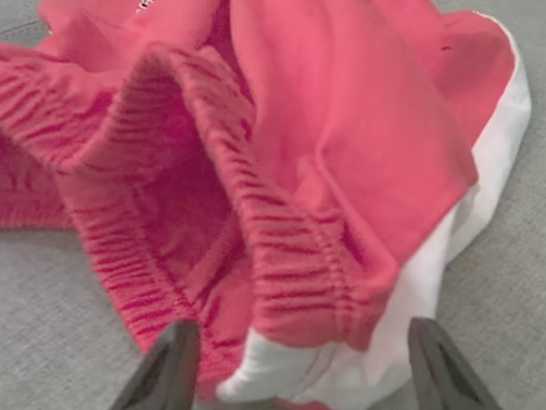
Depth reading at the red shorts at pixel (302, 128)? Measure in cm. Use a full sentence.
In camera coordinates, the red shorts at pixel (302, 128) have a depth of 14.5 centimeters.

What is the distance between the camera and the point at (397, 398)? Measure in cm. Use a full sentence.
The scene depth at the point at (397, 398) is 12.1 centimeters.

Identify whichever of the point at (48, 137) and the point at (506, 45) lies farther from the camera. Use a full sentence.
Comparing how far the point at (48, 137) and the point at (506, 45) are from the camera, the farther is the point at (506, 45).

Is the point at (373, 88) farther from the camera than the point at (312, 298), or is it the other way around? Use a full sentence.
Between the point at (373, 88) and the point at (312, 298), the greater distance from the camera belongs to the point at (373, 88).

